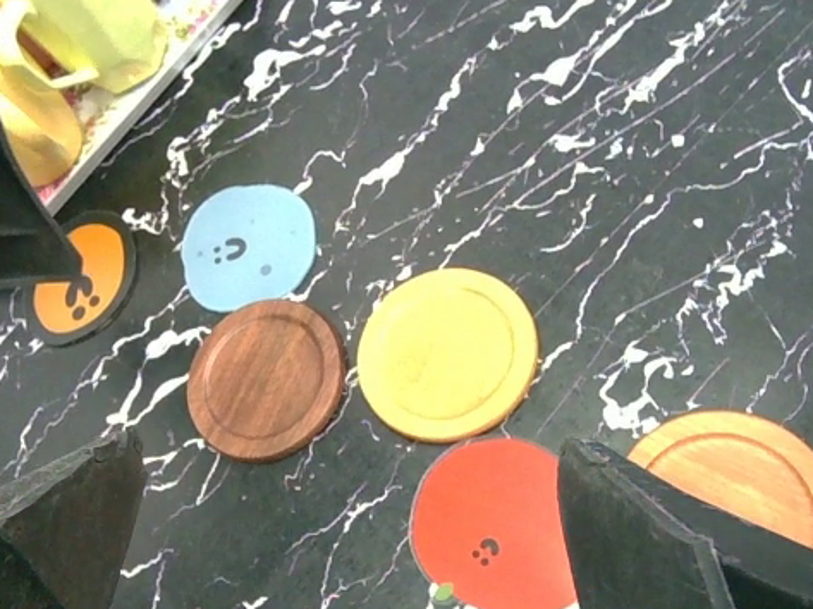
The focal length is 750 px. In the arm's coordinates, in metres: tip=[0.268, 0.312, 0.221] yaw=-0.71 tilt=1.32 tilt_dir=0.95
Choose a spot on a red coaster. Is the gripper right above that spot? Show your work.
Red coaster: pixel (490, 553)
Spot straight below the gripper: (509, 585)
Gap right in the picture ≈ -0.007 m
Gap up in the picture ≈ 0.015 m
Picture right, in the arm's axes = (cos(yaw), sin(yaw)) = (cos(-0.71), sin(-0.71)) = (0.758, -0.652)
Picture up, in the arm's axes = (-sin(yaw), cos(yaw)) = (0.652, 0.758)
Move = gap right × picture right + gap up × picture up = -0.007 × (0.758, -0.652) + 0.015 × (0.652, 0.758) = (0.004, 0.016) m
New position = tip + move = (0.268, 0.312) + (0.004, 0.016) = (0.272, 0.328) m
Distance to move = √(0.004² + 0.016²) = 0.016 m
Lined up (within 0.02 m)? 0.016 < 0.02, so yes
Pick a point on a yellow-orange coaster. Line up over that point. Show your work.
Yellow-orange coaster: pixel (449, 338)
Spot straight below the gripper: (509, 585)
Gap right in the picture ≈ -0.018 m
Gap up in the picture ≈ 0.118 m
Picture right, in the arm's axes = (cos(yaw), sin(yaw)) = (cos(-0.71), sin(-0.71)) = (0.758, -0.652)
Picture up, in the arm's axes = (-sin(yaw), cos(yaw)) = (0.652, 0.758)
Move = gap right × picture right + gap up × picture up = -0.018 × (0.758, -0.652) + 0.118 × (0.652, 0.758) = (0.063, 0.101) m
New position = tip + move = (0.268, 0.312) + (0.063, 0.101) = (0.331, 0.413) m
Distance to move = √(0.063² + 0.101²) = 0.119 m
Lined up before the move (within 0.02 m)? 0.119 ≥ 0.02, so no
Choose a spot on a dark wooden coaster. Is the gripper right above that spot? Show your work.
Dark wooden coaster: pixel (267, 372)
Spot straight below the gripper: (509, 585)
Gap right in the picture ≈ -0.117 m
Gap up in the picture ≈ 0.114 m
Picture right, in the arm's axes = (cos(yaw), sin(yaw)) = (cos(-0.71), sin(-0.71)) = (0.758, -0.652)
Picture up, in the arm's axes = (-sin(yaw), cos(yaw)) = (0.652, 0.758)
Move = gap right × picture right + gap up × picture up = -0.117 × (0.758, -0.652) + 0.114 × (0.652, 0.758) = (-0.014, 0.163) m
New position = tip + move = (0.268, 0.312) + (-0.014, 0.163) = (0.254, 0.475) m
Distance to move = √((-0.014)² + 0.163²) = 0.164 m
Lined up (within 0.02 m)? 0.164 ≥ 0.02, so no
